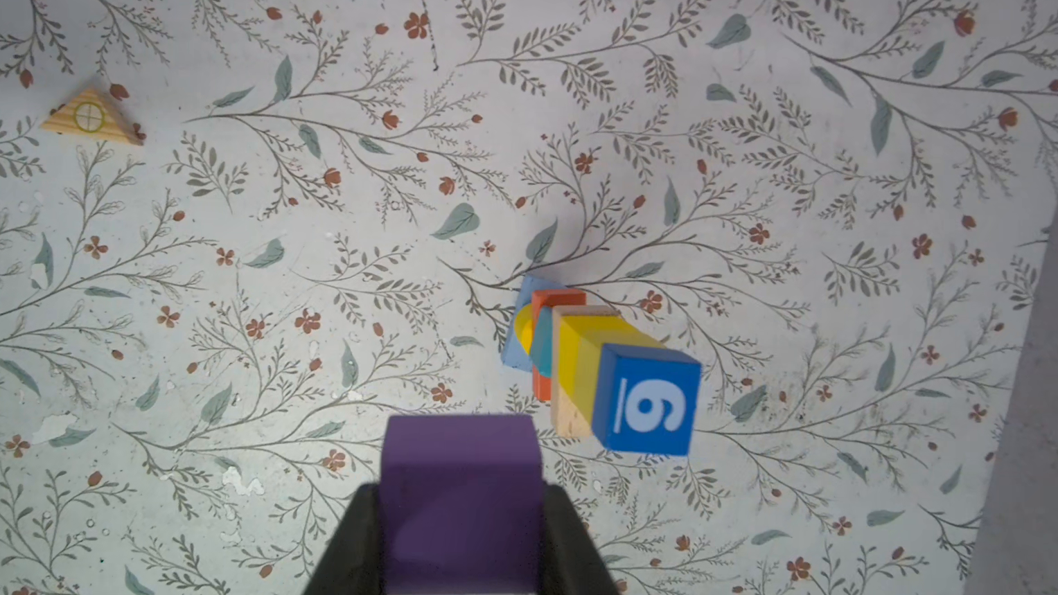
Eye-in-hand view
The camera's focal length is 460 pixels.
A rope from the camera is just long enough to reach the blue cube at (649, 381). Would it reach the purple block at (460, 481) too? yes
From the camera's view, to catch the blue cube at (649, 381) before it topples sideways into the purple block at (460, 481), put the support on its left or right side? left
